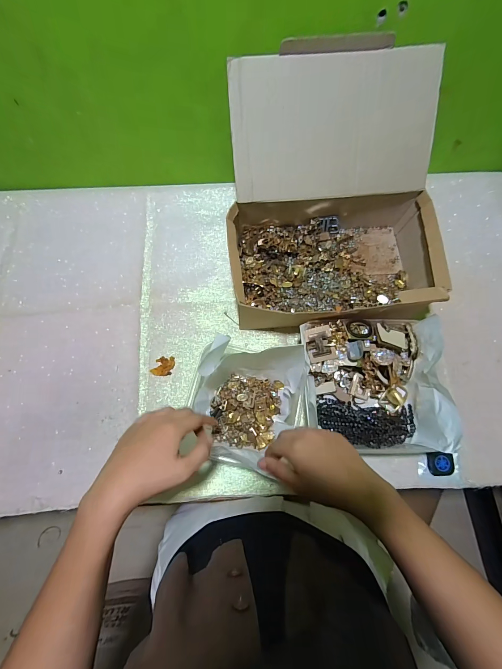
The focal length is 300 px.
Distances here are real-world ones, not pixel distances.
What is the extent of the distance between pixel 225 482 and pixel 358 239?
1.642 feet

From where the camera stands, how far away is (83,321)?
21.16 inches

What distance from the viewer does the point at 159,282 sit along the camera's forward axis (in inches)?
22.11

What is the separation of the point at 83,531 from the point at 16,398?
346mm

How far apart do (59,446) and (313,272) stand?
518 millimetres

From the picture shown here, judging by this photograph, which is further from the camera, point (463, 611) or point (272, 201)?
point (272, 201)

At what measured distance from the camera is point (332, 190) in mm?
499

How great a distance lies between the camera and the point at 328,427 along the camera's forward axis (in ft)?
1.487

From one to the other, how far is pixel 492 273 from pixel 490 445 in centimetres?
32.5

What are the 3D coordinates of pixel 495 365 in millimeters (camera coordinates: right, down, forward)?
(422, 53, 514)

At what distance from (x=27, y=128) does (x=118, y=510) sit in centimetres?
61.0

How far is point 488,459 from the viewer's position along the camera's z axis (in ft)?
1.549

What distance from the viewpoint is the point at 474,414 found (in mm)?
498

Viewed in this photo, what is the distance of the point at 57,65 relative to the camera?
0.432 m

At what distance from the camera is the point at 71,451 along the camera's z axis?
467mm

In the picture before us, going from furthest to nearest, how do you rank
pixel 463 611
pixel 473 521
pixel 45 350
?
pixel 473 521 > pixel 45 350 > pixel 463 611

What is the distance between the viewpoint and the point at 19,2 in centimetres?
36.3

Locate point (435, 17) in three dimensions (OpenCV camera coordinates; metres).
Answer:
(0.246, -0.422, 0.396)

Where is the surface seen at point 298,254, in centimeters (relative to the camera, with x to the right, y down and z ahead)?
(9.0, -15.0, 56.0)

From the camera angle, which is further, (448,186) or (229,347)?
(448,186)

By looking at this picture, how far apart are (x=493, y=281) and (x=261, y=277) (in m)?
0.451

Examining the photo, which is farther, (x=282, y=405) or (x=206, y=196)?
(x=206, y=196)

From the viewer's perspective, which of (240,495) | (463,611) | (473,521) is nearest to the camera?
(463,611)
